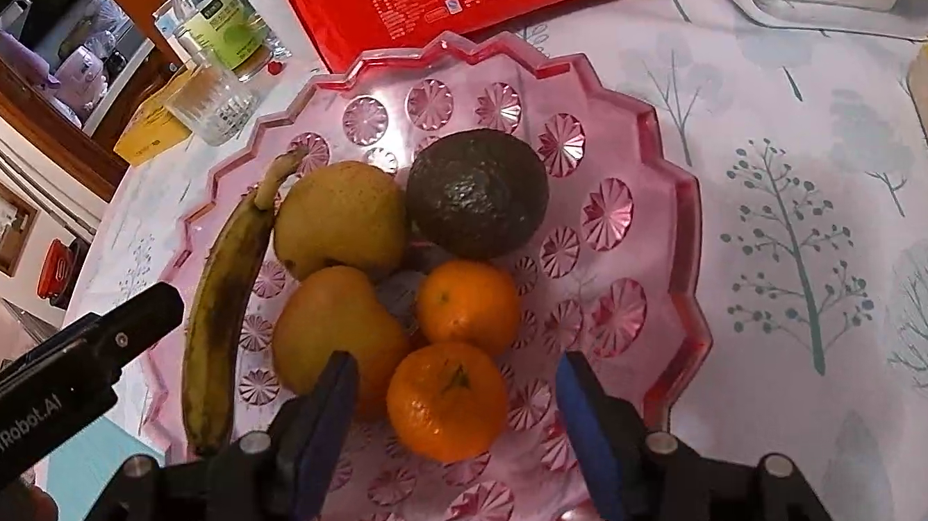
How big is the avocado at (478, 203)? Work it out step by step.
Real size ≈ 5.3 cm
Opposite edges: (469, 130), (485, 259)
Size in the image = √((485 - 469)² + (259 - 130)²) = 130 px
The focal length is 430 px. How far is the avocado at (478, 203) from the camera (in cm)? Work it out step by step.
Distance = focal length × real size / size in the image = 430 × 5.3 / 130 = 17.5 cm
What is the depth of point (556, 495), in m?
0.108
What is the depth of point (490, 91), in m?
0.209
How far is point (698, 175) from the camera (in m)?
0.197
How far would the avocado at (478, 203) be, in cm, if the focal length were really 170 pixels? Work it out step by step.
Distance = focal length × real size / size in the image = 170 × 5.3 / 130 = 6.9 cm
